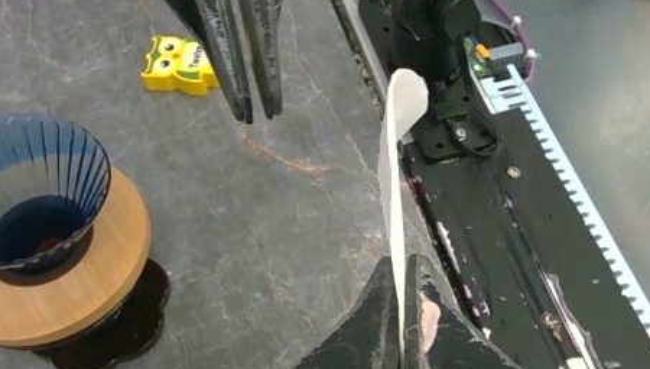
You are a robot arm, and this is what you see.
- Is pixel (210,268) further away from the camera than pixel (195,75)?
= no
- Let me check the distance from pixel (74,109) to pixel (491,217). Report lengths in inches.
= 14.3
- For this image, determine the depth of pixel (289,23). Report lengths in inches.
= 23.9
- If you stretched a string from pixel (289,23) straight to pixel (471,25), how long would it be? Report lengths in inches.
= 7.7
- Calculate the distance from pixel (195,75) to pixel (474,366). Report lengths in inches.
= 19.9
- Checking: how far is pixel (471,25) from my camera right now? Report lengths in inches.
= 18.9
